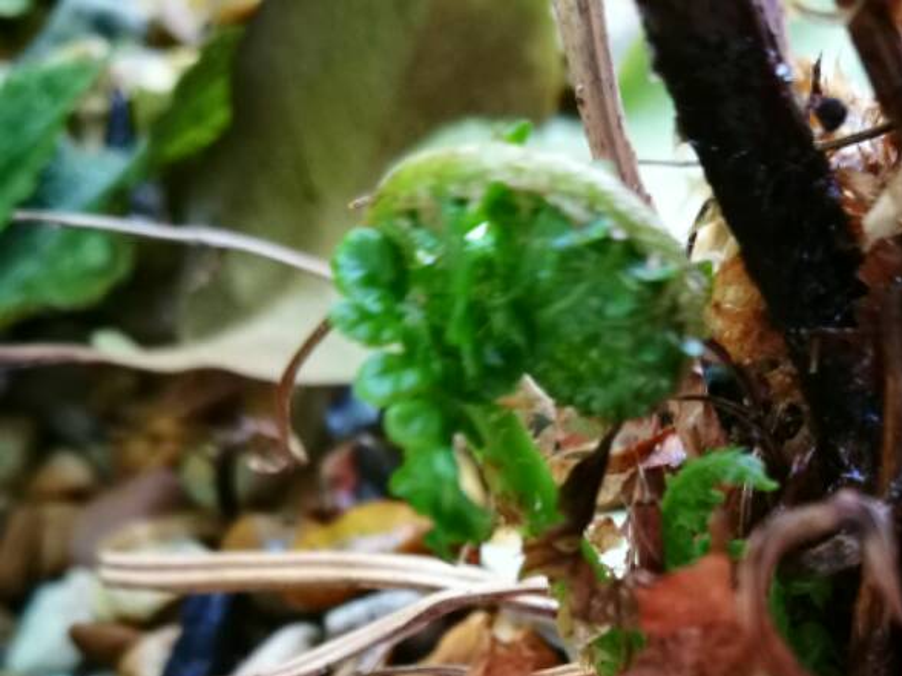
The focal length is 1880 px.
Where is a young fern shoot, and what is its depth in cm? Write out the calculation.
Location: (506, 319)
Endpoints: (411, 503), (586, 166)
Size in the image = sqrt((586 - 411)^2 + (503 - 166)^2) = 380 px
Actual size: about 3.4 cm
Depth = focal length * actual size / size in the image = 1880 * 3.4 / 380 = 16.8 cm
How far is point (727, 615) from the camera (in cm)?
15.8
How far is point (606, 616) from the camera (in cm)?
17.8
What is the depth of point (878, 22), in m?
0.17
